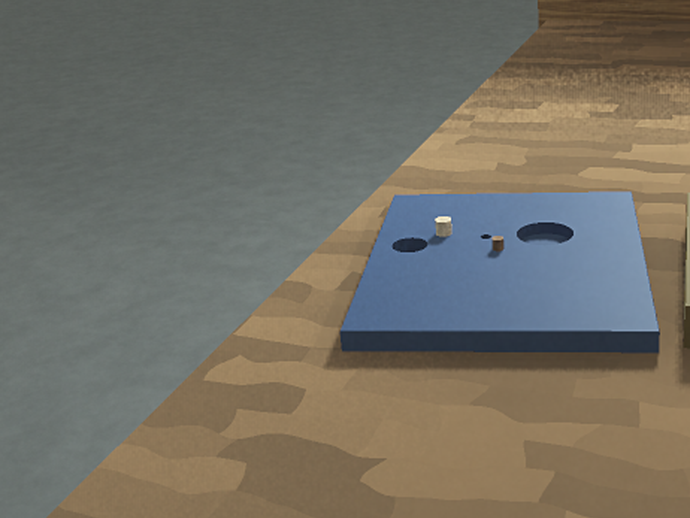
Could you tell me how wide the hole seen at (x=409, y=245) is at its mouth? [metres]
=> 0.023
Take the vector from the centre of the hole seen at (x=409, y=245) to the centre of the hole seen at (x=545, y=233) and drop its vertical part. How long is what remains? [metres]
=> 0.088
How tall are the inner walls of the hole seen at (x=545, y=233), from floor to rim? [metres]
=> 0.008
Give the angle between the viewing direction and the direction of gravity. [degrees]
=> 66
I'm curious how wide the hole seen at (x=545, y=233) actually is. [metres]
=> 0.037
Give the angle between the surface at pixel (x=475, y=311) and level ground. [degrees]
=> 0
